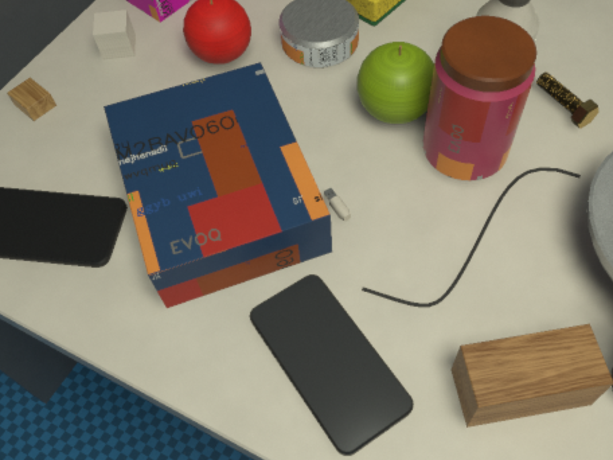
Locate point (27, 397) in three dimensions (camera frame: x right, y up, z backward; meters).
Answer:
(-0.491, -0.295, -1.163)

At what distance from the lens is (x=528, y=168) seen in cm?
61.2

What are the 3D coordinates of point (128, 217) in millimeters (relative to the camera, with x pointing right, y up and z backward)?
(-164, 12, -608)

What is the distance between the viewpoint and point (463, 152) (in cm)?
57.0

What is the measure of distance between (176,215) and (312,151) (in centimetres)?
16.7

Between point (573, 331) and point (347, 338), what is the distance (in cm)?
17.2

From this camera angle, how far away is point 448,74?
0.52 meters

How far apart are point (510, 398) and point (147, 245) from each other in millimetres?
297

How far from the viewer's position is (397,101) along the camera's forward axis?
23.60 inches

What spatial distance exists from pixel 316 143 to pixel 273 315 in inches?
7.57

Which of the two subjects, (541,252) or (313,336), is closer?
(313,336)

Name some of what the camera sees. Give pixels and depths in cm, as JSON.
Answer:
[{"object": "block", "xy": [31, 98], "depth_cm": 66.9}, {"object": "can", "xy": [319, 30], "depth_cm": 67.8}]

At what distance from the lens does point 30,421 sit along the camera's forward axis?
1.14m

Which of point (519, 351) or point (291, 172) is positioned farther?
point (291, 172)

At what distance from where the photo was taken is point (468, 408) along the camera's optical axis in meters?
0.47

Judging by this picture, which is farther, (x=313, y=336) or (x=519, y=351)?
(x=313, y=336)

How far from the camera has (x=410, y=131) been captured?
644mm

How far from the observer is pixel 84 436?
112.0 centimetres
